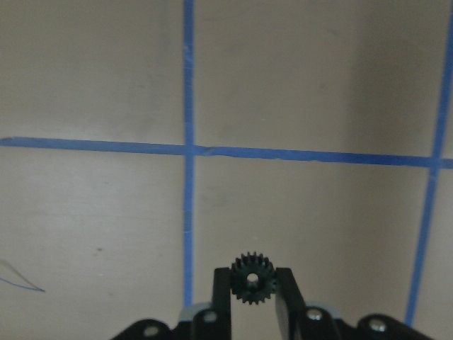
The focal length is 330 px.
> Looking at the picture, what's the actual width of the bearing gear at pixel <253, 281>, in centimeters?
2.0 centimeters
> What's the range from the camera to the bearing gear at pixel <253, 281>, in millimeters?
154 millimeters
